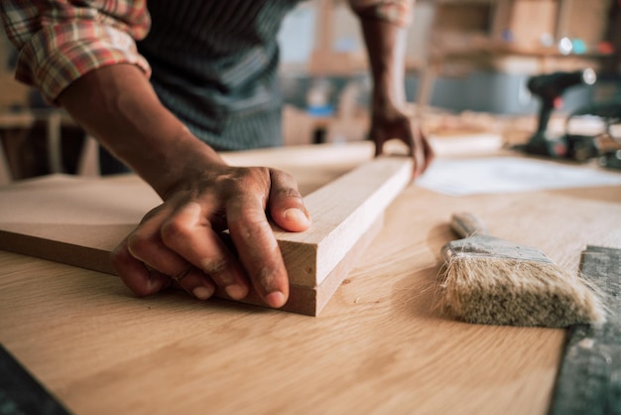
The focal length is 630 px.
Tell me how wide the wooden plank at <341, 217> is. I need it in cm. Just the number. 5.5
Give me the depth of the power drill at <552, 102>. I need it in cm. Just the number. 131.5
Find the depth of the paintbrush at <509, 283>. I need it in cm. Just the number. 44.8
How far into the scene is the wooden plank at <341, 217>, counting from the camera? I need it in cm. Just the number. 51.2
